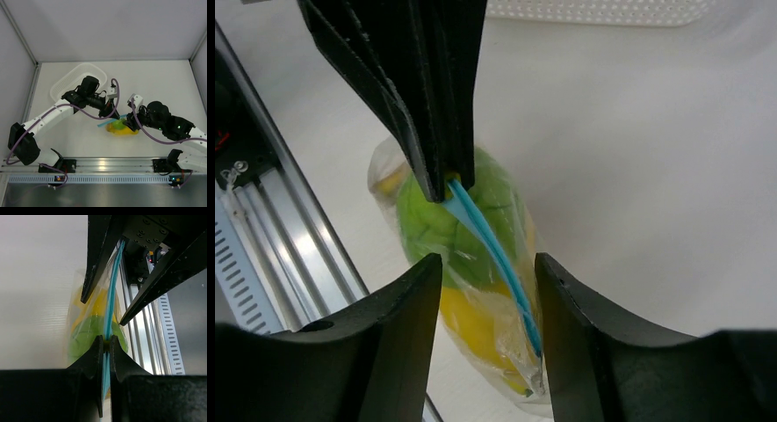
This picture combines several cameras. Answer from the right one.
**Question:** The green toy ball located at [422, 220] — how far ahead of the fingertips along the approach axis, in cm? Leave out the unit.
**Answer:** 1.3

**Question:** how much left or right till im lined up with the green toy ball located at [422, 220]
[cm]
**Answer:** left 2.8

